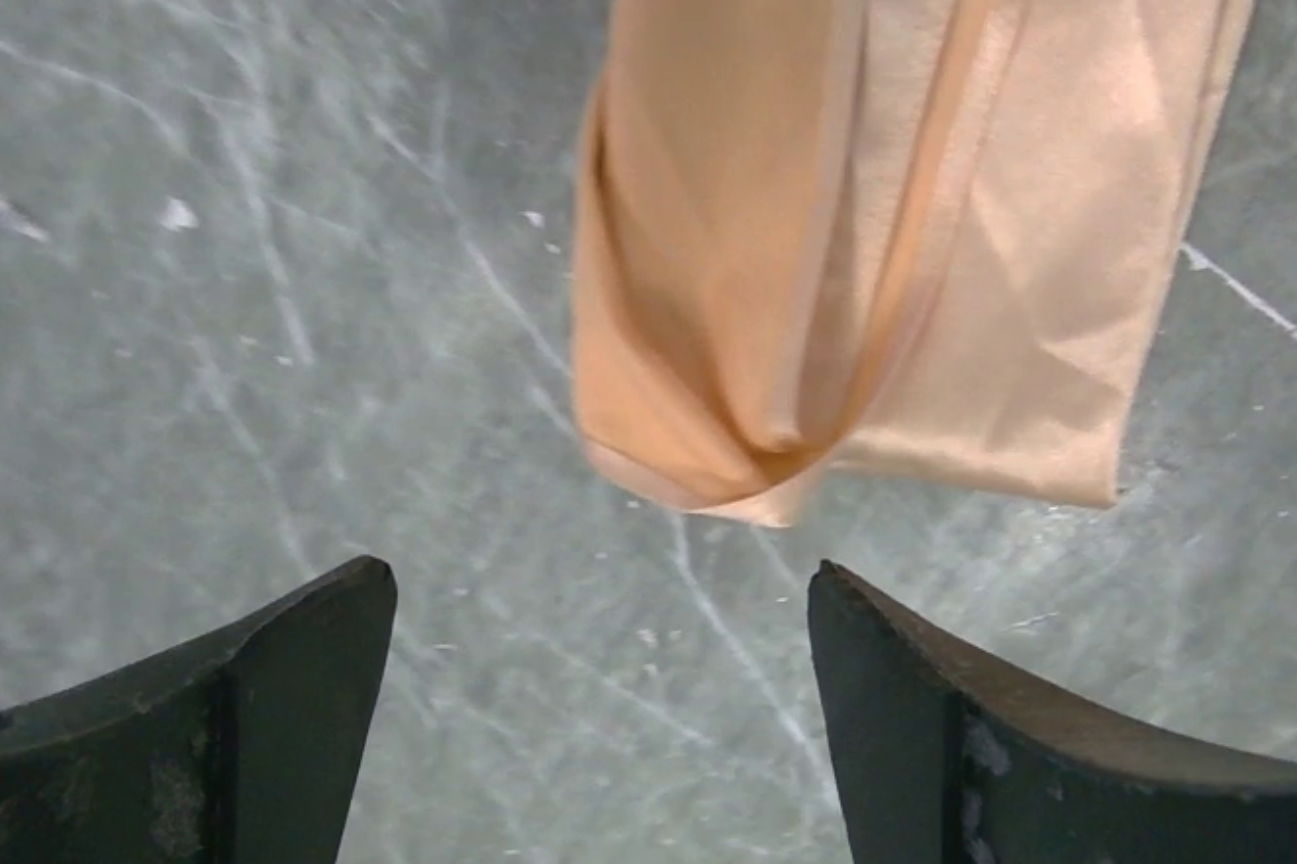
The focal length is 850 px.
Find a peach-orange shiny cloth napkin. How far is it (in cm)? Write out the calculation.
Location: (890, 185)
Edges: (575, 262), (1172, 262)
Span in the image = 1172 − 575 = 597 px
Physical span ≈ 15.1 cm
Distance from the camera = focal length × physical span ÷ span in the image = 850 × 15.1 ÷ 597 = 21.5 cm
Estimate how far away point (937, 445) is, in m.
0.246
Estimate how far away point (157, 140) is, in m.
0.290
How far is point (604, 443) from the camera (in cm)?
24.7
